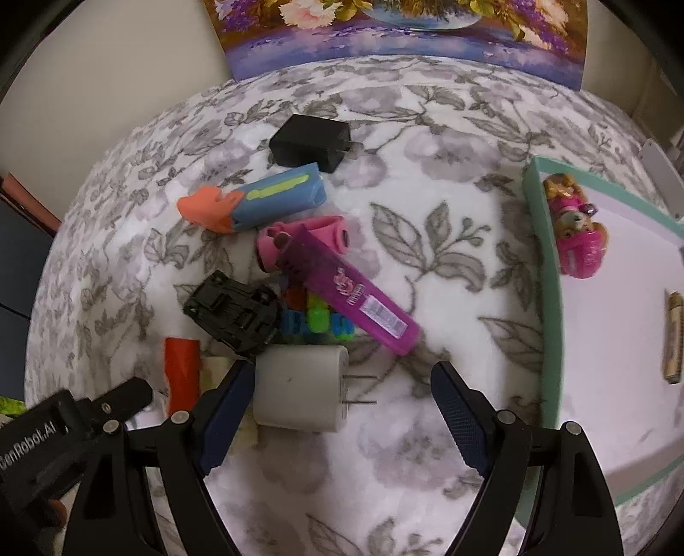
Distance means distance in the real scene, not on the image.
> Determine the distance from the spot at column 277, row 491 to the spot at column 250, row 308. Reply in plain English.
It comes to 4.2 inches.
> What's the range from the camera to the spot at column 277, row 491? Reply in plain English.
It's about 4.6 inches away.
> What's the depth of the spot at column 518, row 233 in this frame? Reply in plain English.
Roughly 5.6 inches from the viewpoint.
